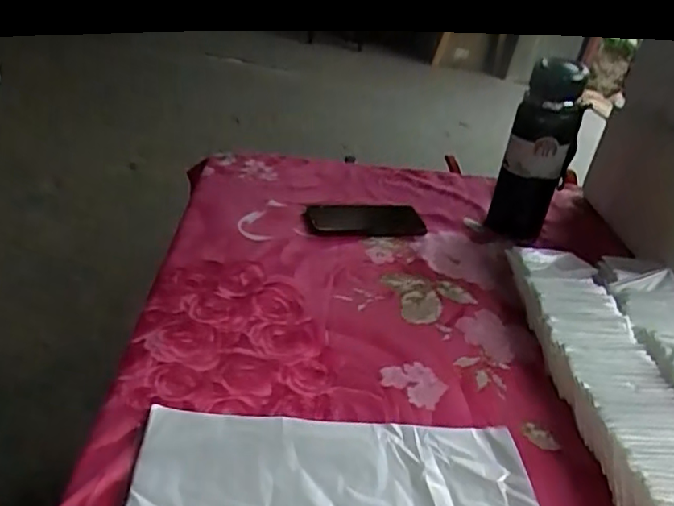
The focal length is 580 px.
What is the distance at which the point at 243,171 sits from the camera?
834mm

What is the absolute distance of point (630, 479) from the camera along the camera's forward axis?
0.451m

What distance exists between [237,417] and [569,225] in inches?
23.80

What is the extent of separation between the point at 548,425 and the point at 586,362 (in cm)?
7.3

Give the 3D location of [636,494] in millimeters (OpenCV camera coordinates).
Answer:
(225, 181, 442)

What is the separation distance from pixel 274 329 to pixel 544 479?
0.924 ft

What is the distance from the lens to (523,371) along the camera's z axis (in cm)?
58.6

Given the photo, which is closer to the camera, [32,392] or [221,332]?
[221,332]

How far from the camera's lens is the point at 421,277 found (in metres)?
0.698

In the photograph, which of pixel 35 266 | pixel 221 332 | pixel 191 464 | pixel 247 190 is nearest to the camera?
pixel 191 464

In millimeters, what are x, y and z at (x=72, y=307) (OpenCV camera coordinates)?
(-714, 147, 1547)

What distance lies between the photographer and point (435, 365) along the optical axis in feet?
1.911

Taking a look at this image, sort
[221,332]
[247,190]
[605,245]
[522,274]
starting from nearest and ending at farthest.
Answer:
[221,332], [522,274], [247,190], [605,245]

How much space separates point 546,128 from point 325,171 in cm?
29.3

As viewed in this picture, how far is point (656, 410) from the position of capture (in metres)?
0.505

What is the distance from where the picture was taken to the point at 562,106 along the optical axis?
0.699 meters

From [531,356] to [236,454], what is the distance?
0.323m

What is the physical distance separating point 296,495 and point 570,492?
0.222m

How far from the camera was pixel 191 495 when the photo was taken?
42.2 centimetres

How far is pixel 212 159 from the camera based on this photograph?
840 mm

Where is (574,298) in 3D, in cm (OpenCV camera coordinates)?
(25.4, 4.9, 62.8)

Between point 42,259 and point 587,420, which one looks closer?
point 587,420

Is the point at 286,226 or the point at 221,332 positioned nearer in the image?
the point at 221,332
